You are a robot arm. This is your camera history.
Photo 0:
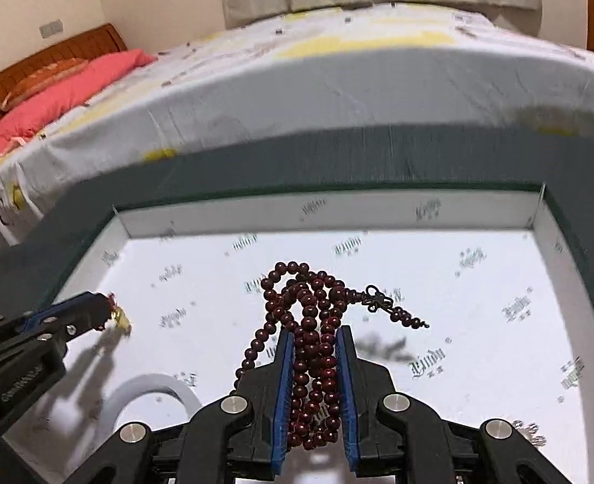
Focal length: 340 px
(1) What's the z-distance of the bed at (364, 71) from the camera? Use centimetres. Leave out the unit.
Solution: 36.3
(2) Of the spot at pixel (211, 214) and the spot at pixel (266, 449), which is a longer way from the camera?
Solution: spot at pixel (211, 214)
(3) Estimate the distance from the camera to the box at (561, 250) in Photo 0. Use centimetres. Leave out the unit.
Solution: 14.1
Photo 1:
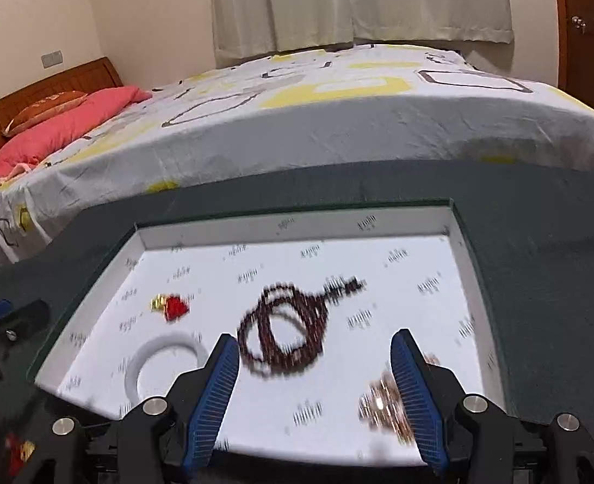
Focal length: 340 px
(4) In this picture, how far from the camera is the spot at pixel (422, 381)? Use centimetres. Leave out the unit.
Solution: 8.4
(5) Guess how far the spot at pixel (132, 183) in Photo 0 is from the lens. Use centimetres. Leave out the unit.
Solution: 41.8
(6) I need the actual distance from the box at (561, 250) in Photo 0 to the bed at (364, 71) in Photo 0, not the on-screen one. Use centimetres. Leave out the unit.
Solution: 31.3
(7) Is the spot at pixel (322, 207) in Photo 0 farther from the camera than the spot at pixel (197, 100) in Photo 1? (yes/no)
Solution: no
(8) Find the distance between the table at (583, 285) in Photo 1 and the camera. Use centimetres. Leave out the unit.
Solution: 19.4
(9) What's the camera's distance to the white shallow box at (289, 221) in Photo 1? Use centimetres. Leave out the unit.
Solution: 30.6
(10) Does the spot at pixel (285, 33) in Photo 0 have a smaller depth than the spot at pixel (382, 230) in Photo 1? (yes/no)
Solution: no
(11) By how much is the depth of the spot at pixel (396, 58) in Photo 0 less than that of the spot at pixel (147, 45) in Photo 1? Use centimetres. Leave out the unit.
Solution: 141.6
